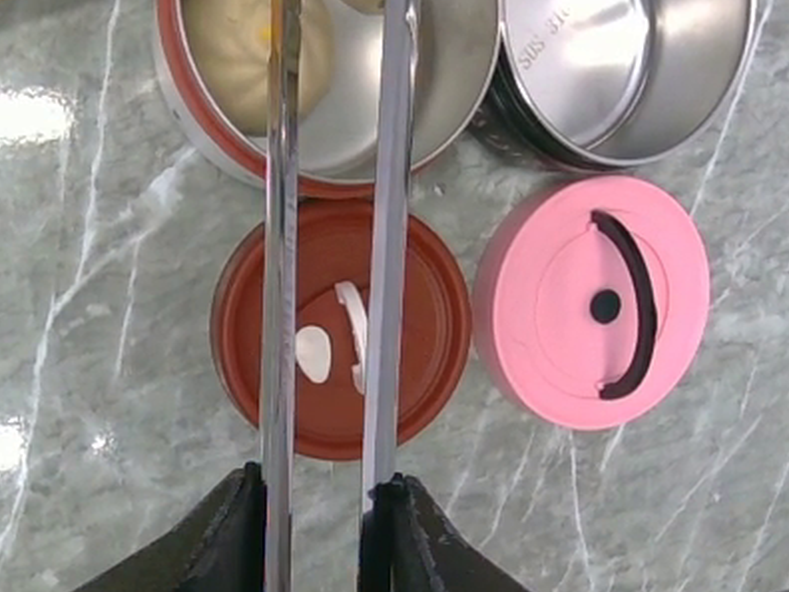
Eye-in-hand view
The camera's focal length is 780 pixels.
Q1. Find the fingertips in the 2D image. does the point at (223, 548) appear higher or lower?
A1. lower

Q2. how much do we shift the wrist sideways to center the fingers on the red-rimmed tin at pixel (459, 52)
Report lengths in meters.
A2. right 0.04 meters

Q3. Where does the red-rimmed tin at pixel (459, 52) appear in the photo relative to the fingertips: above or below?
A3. above

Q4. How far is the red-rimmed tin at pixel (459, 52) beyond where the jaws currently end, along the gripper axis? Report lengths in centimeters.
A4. 19 centimeters

